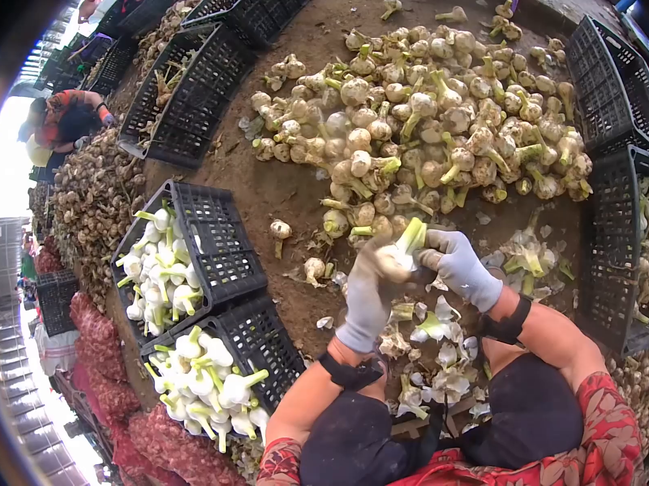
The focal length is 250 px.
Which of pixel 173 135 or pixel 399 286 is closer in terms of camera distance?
pixel 399 286

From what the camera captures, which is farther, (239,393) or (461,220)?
(461,220)

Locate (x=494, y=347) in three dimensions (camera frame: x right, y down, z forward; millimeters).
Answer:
(319, 198, 362)

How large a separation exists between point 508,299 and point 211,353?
0.516 m

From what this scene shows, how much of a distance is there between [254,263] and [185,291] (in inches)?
8.36

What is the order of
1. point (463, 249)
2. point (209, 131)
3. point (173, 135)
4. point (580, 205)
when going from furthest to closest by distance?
point (209, 131) > point (173, 135) > point (580, 205) > point (463, 249)

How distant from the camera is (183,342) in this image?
43.0 cm

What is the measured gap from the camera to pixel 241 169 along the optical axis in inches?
26.44

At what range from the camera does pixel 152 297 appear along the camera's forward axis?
0.471m

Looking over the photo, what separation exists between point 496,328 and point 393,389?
381mm

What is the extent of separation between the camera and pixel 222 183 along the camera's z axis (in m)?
0.688

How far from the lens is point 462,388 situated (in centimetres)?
46.1

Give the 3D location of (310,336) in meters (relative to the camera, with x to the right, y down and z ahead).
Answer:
(-0.040, 0.244, 0.623)

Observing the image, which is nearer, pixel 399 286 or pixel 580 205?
pixel 399 286

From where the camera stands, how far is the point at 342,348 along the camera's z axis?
0.325 metres

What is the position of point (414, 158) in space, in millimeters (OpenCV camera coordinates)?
(178, -175, 464)

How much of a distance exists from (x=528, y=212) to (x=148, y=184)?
1281mm

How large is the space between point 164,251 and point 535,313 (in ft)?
2.320

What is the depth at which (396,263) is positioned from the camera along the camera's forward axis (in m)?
0.313

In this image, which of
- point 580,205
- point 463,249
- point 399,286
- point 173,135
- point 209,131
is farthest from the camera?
point 209,131

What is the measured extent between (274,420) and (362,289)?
24.1 centimetres

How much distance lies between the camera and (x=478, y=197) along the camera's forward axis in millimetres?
474

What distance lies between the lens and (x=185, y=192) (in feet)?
1.679
